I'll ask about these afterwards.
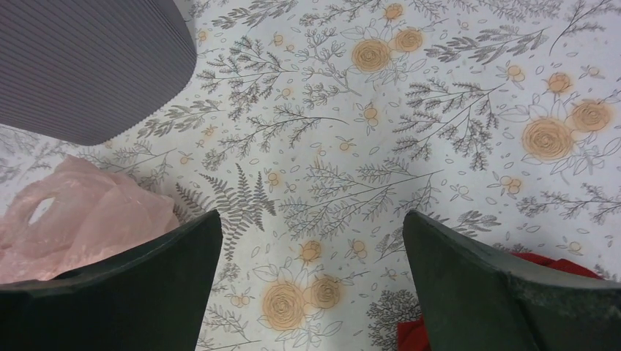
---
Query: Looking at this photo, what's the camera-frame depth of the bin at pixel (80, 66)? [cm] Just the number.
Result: 27
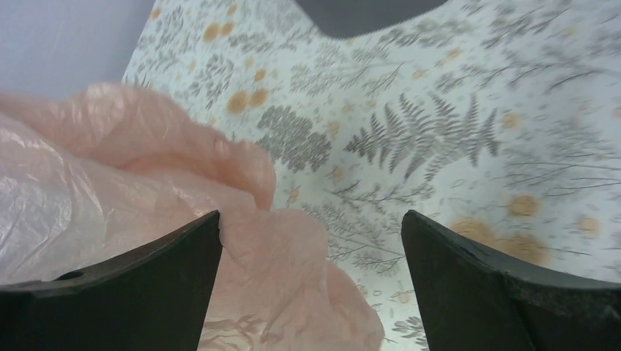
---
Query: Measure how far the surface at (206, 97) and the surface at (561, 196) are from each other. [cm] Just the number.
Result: 48
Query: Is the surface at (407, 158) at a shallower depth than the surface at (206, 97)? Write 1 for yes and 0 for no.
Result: 1
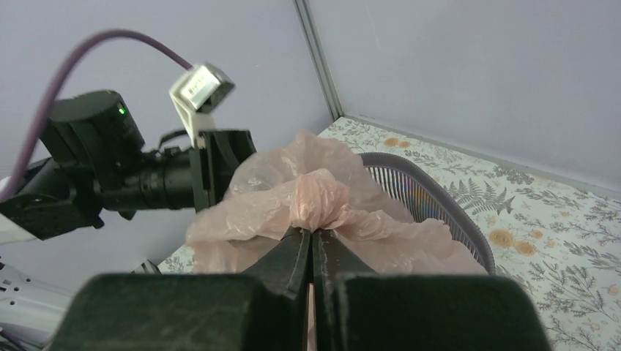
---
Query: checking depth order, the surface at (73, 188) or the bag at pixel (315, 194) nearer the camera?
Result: bag at pixel (315, 194)
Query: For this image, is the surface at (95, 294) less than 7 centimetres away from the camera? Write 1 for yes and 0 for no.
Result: 1
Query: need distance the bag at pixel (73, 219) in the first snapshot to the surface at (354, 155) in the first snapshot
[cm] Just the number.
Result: 25
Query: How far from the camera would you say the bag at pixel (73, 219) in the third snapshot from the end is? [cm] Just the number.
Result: 26
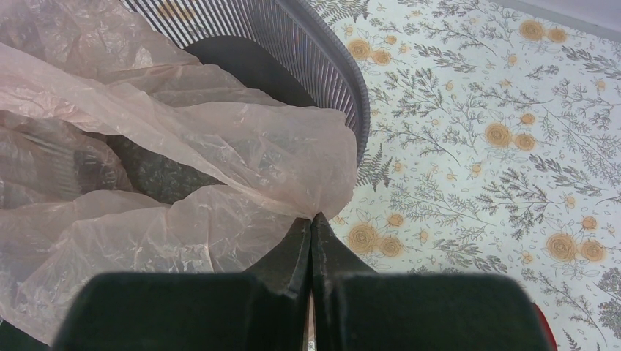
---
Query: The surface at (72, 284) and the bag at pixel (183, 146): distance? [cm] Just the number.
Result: 10
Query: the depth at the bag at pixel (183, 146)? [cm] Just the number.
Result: 16
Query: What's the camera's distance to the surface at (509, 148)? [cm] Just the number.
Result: 48
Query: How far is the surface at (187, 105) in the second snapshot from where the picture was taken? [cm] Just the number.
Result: 54
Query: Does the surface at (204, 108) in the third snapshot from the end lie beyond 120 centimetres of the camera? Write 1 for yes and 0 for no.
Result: 0
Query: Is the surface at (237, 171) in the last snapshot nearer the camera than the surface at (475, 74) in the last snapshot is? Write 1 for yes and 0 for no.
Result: 1
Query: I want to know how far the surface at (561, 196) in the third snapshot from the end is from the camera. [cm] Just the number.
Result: 26
